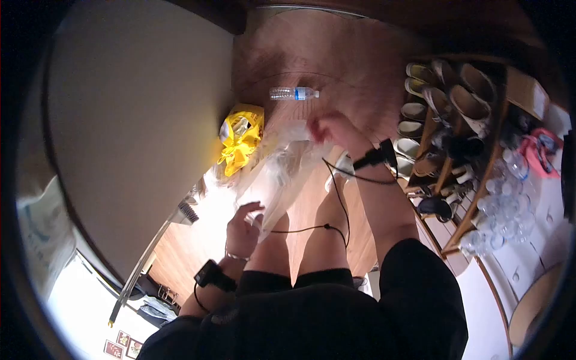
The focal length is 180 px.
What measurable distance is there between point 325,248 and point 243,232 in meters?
0.285

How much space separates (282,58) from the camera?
28.85 inches

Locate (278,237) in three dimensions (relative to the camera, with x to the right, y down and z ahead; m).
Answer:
(-0.061, 0.205, 0.597)

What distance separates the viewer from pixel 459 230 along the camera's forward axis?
416 mm

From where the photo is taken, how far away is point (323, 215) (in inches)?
27.37

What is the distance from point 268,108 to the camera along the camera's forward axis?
2.760 feet

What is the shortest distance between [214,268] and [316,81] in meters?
0.834

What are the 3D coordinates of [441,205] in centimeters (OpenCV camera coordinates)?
(75.3, 14.5, 72.6)

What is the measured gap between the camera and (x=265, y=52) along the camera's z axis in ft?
2.344

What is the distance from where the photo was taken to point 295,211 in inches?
44.52

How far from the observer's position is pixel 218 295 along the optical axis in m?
0.325

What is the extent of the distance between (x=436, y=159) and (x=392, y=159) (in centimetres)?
45.9

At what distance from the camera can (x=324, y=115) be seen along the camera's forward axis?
0.409 meters

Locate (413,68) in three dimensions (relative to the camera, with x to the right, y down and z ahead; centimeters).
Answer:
(55.7, -51.8, 62.8)

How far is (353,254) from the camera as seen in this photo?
1387 mm
